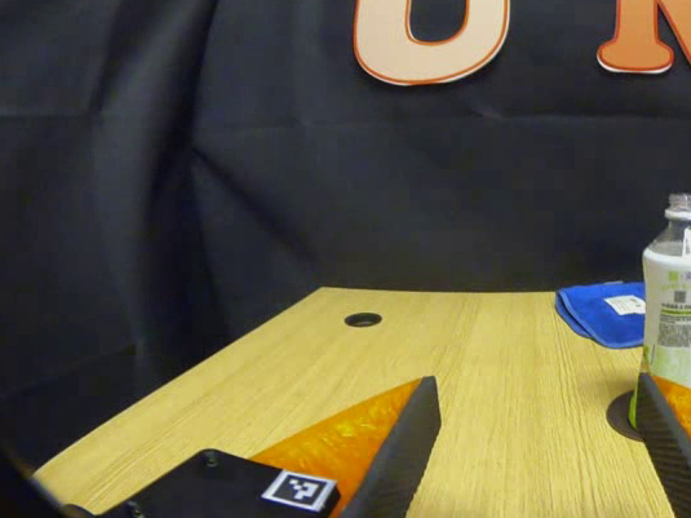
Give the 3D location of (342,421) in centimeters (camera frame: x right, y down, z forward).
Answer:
(-0.6, 6.1, 13.2)

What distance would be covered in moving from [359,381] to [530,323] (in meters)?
0.258

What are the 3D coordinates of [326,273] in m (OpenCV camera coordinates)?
(-0.040, 0.032, 0.835)

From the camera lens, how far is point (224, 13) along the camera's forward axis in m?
0.788

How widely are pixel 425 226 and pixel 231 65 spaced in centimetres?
58.4

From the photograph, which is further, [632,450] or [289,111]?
[289,111]

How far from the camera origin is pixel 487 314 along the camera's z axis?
1.907 feet

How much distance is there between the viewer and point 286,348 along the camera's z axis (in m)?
0.551

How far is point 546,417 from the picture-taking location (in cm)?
31.8

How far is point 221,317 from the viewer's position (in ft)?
3.317

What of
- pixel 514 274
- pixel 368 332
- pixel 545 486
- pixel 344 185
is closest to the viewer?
pixel 545 486

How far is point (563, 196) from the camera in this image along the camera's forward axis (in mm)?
577

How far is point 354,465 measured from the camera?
105 millimetres

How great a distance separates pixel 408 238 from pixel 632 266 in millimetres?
395

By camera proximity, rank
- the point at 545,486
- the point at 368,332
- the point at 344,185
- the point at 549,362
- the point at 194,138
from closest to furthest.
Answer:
1. the point at 545,486
2. the point at 549,362
3. the point at 368,332
4. the point at 344,185
5. the point at 194,138

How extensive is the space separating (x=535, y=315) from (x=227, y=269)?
689 millimetres

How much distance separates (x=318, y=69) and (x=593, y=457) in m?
0.780

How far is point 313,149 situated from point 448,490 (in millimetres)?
665

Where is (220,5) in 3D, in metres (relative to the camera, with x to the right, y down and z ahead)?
(-0.380, -0.617, 0.789)

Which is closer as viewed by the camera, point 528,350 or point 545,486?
point 545,486

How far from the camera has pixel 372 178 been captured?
721 mm

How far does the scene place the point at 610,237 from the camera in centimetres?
56.3

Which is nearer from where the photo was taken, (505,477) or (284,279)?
(505,477)
